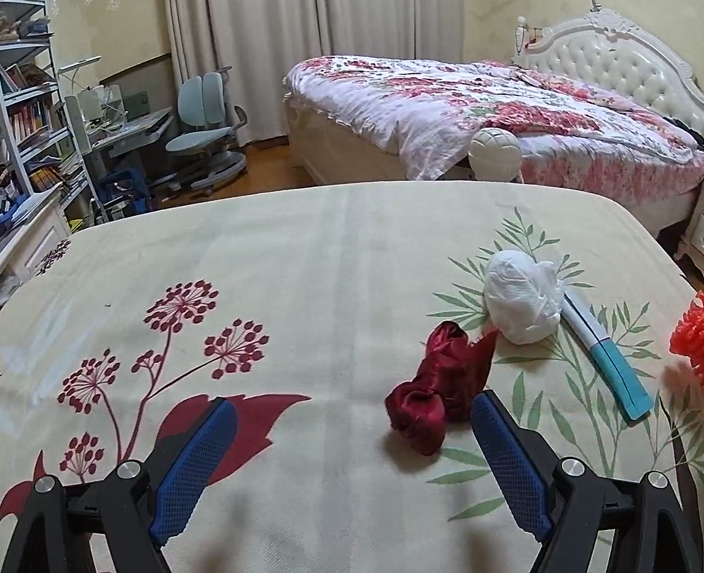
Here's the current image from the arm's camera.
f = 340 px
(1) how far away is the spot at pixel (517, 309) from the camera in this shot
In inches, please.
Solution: 6
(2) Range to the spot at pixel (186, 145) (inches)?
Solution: 72
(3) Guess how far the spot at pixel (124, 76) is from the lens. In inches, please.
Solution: 72
